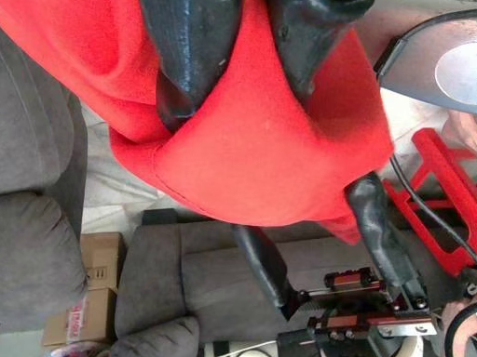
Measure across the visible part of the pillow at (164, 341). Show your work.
Actual size ≈ 24.6 cm
Edge pixels: (117, 341), (198, 341)
Size in the image = 198 - 117 = 81 px
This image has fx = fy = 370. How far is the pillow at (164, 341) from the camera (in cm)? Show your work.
Distance = focal length · actual size / size in the image = 370 · 24.6 / 81 = 112.4 cm
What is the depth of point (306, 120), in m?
0.07
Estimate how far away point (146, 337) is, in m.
1.09
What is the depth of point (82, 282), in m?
0.73
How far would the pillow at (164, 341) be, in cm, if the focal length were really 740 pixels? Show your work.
Distance = focal length · actual size / size in the image = 740 · 24.6 / 81 = 224.7 cm
